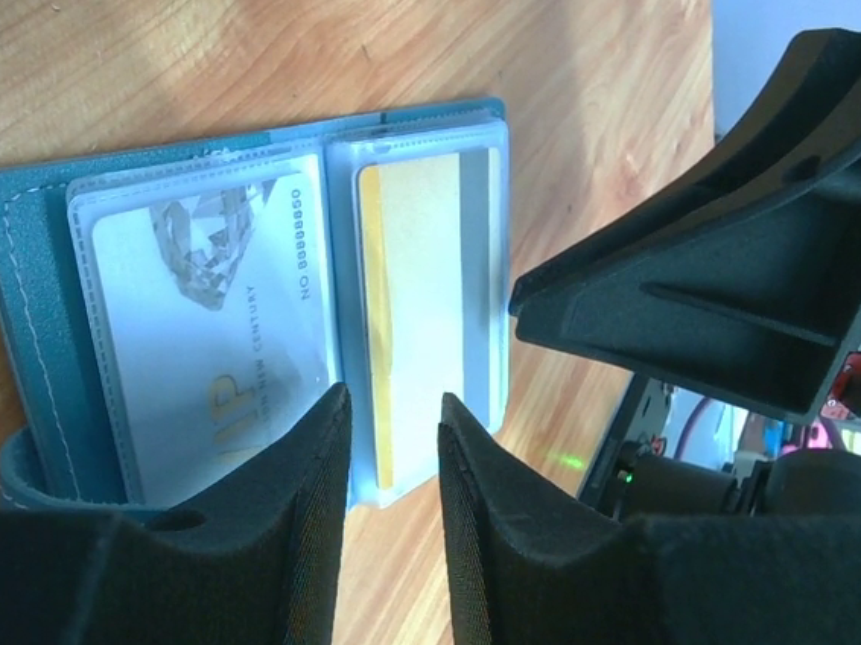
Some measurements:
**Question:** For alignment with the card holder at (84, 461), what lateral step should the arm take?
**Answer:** 0.051 metres to the left

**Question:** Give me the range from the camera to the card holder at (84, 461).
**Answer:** 0.111 metres

